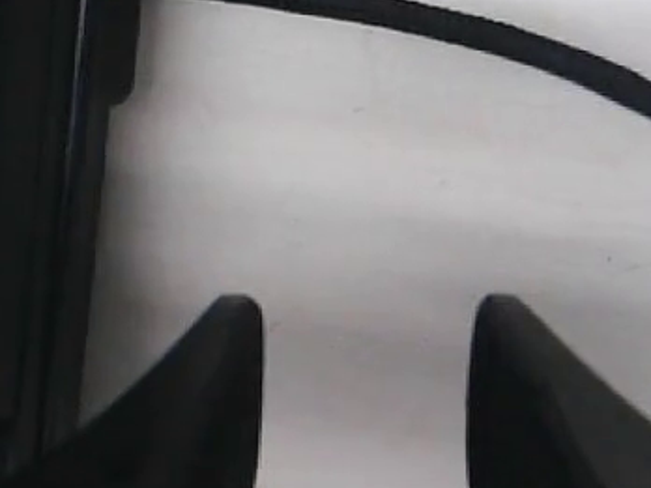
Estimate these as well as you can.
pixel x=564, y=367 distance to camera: 9.8 centimeters
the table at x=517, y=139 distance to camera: 19.2 centimeters
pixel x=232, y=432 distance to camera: 9.9 centimeters
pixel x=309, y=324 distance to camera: 20.9 centimeters
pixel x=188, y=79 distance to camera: 20.3 centimeters
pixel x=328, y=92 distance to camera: 19.8 centimeters
